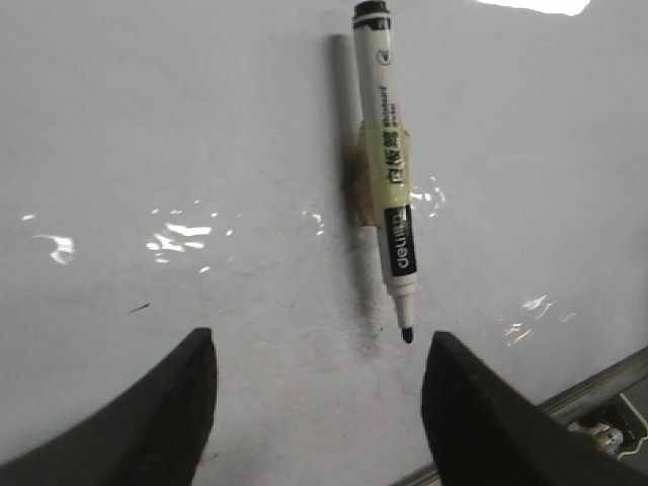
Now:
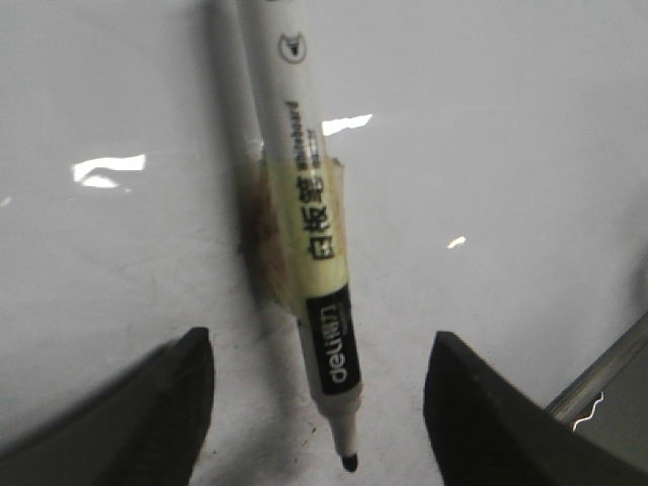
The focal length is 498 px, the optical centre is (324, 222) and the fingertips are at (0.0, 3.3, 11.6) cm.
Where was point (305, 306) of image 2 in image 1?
[383, 214]
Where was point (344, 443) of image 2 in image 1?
[404, 318]
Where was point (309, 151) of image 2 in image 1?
[391, 116]
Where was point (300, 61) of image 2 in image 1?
[388, 64]
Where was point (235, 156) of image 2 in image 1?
[343, 128]
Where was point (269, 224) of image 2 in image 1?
[363, 166]
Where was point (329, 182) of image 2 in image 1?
[402, 139]
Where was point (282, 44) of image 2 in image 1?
[379, 54]
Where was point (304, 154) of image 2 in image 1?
[388, 117]
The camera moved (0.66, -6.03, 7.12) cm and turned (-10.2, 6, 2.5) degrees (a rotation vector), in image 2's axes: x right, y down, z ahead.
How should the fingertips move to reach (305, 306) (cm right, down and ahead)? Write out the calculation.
Same point in image 1: (383, 214)
Lens distortion: small
Without the rotation = (383, 214) rotated by (10.2, -6, -2.5) degrees = (329, 123)
Shift in y = 123 - 306 = -183 px
Pixels from centre = 123 - 222 = -99 px
Depth = (focal length · move down - pixels from centre · move ahead) / shift = (498 · (-6.03) - (-99) · 7.12) / (-183) = (-3002.94 - (-704.88)) / (-183) = -2298.06 / (-183) = 12.6 cm
Right of the camera = (x - centre x) · depth / focal length = (305 - 324) · 12.6 / 498 = -0.5 cm
Down from the camera = (y - centre y) · depth / focal length = (306 - 222) · 12.6 / 498 = 2.1 cm
Offset = (right, down, depth) - fingertips = (-0.5, 2.1, 12.6) - (0.0, 3.3, 11.6) = (-0.5, -1.2, 1.0) cm
Between the fingers? maybe
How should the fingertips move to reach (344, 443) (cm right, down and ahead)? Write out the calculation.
Same point in image 1: (404, 318)
Lens distortion: small
Without the rotation = (404, 318) rotated by (10.2, -6, -2.5) degrees = (352, 225)
Shift in y = 225 - 443 = -218 px
Pixels from centre = 225 - 222 = 3 px
Depth = (focal length · move down - pixels from centre · move ahead) / shift = (498 · (-6.03) - 3 · 7.12) / (-218) = (-3002.94 - 21.36) / (-218) = -3024.3 / (-218) = 13.9 cm
Right of the camera = (x - centre x) · depth / focal length = (344 - 324) · 13.9 / 498 = 0.6 cm
Down from the camera = (y - centre y) · depth / focal length = (443 - 222) · 13.9 / 498 = 6.2 cm
Offset = (right, down, depth) - fingertips = (0.6, 6.2, 13.9) - (0.0, 3.3, 11.6) = (0.6, 2.9, 2.3) cm
Between the fingers? no
